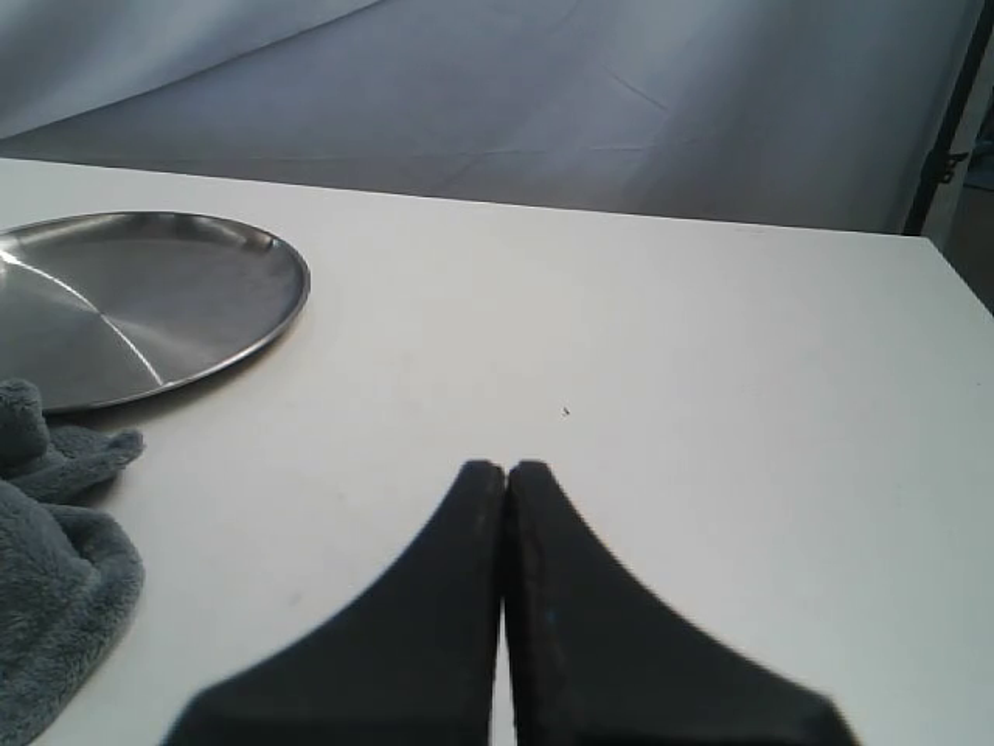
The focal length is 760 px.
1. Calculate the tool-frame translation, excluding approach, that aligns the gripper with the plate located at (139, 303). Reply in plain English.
The alignment correction needed for the plate located at (139, 303) in the tool frame is 197 millimeters to the left and 57 millimeters down.
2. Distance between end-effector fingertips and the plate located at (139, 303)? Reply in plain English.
The plate located at (139, 303) is located 374 millimeters from the end effector's fingertips.
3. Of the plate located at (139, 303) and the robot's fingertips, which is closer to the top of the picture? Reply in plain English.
The plate located at (139, 303) is nearer the top of the picture than the robot's fingertips.
